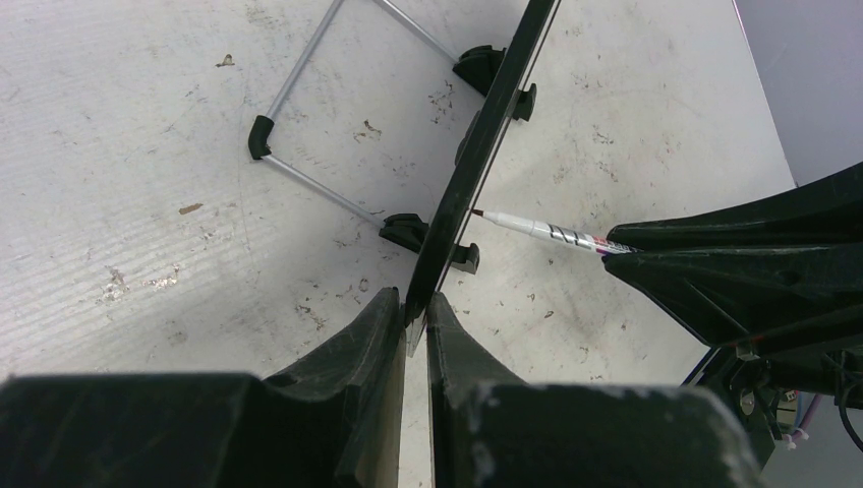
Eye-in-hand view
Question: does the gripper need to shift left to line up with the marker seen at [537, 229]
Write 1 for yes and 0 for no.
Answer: 0

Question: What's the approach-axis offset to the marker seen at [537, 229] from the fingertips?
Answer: about 8.7 centimeters

